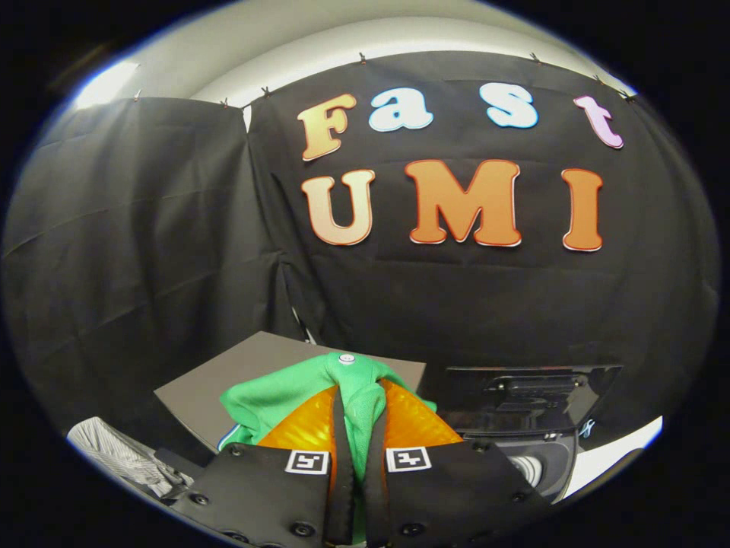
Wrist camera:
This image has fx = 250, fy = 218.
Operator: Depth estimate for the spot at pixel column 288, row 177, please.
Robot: Approx. 94.2 cm
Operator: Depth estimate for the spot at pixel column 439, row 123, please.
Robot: Approx. 64.6 cm
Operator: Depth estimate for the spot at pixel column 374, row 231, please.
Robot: Approx. 86.3 cm
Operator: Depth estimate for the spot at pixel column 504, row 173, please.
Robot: Approx. 61.8 cm
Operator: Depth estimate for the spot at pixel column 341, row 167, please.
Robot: Approx. 83.2 cm
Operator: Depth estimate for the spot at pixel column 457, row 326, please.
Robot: Approx. 83.6 cm
